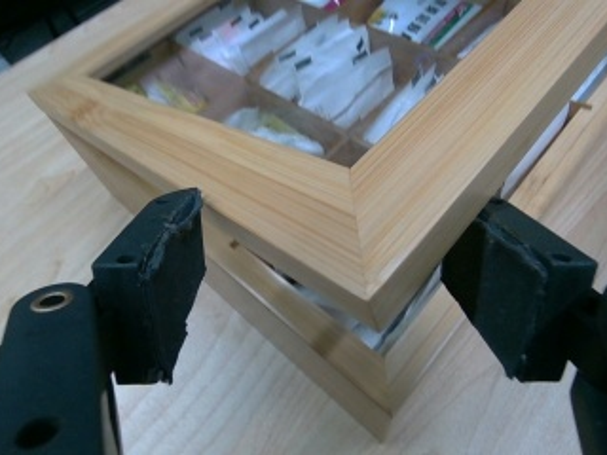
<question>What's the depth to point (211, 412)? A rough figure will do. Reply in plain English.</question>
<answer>The distance between the camera and point (211, 412) comes out to 193 mm.</answer>
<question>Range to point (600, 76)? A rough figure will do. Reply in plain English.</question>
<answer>The distance between the camera and point (600, 76) comes out to 200 mm.</answer>
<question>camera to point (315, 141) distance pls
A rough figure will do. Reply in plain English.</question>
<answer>Point (315, 141) sits 192 mm from the camera.</answer>
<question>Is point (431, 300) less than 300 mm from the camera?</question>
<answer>Yes.</answer>
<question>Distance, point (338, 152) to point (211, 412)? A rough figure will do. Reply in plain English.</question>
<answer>The distance from point (338, 152) to point (211, 412) is 134 mm.</answer>
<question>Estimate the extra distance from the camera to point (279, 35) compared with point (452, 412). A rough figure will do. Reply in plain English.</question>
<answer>Point (279, 35) sits deeper in the scene than point (452, 412), by 60 mm.</answer>
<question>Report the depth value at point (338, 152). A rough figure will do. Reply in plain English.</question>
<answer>From the viewpoint of this photo, point (338, 152) is 176 mm away.</answer>
